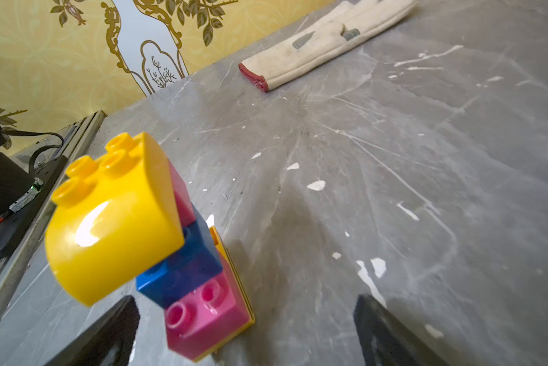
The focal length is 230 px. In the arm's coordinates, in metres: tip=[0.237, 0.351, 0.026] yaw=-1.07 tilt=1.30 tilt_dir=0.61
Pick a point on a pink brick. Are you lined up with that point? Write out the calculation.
Pink brick: pixel (209, 313)
Going straight down, the gripper lands at: (243, 307)
Error right in the picture ≈ -0.012 m
Error up in the picture ≈ -0.004 m
Picture right, in the arm's axes = (cos(yaw), sin(yaw)) = (cos(-1.07), sin(-1.07)) = (0.480, -0.877)
Picture up, in the arm's axes = (-sin(yaw), cos(yaw)) = (0.877, 0.480)
Move = error right × picture right + error up × picture up = -0.012 × (0.480, -0.877) + (-0.004) × (0.877, 0.480) = (-0.009, 0.009) m
Goal = tip + move = (0.237, 0.351) + (-0.009, 0.009) = (0.228, 0.360) m
Distance to move = √((-0.009)² + 0.009²) = 0.013 m
Lined up (within 0.02 m)? 0.013 < 0.02, so yes
